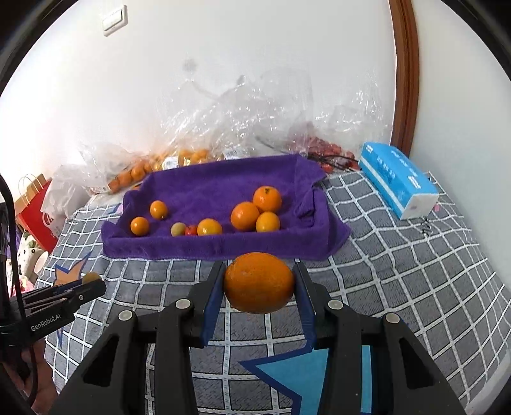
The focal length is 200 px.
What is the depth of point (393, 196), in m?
0.261
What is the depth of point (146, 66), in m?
0.340
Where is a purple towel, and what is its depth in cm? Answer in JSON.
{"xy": [197, 192], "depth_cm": 36.8}
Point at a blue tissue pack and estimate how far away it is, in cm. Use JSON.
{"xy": [405, 188], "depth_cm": 23.2}
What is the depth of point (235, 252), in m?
0.242
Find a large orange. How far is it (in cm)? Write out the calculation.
Pixel: (267, 199)
Endpoints: (253, 198), (281, 200)
Apparent size = sqrt((281 - 253)^2 + (200 - 198)^2) = 28 px
Physical size: about 4.1 cm
Depth = focal length * physical size / apparent size = 200 * 4.1 / 28 = 29.3 cm
